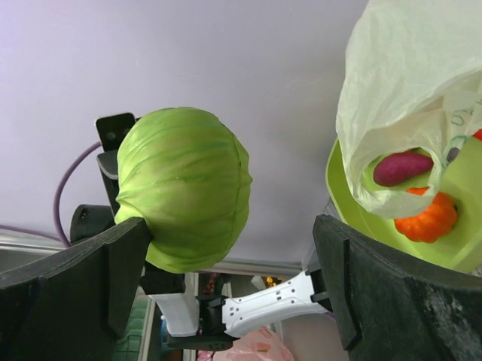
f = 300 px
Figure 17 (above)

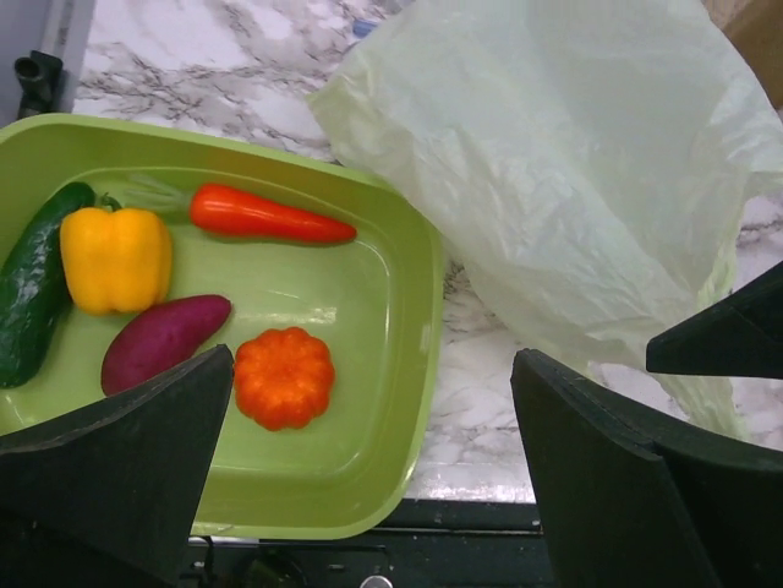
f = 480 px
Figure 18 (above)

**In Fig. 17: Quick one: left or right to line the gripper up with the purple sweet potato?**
right

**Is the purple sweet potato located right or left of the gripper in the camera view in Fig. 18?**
left

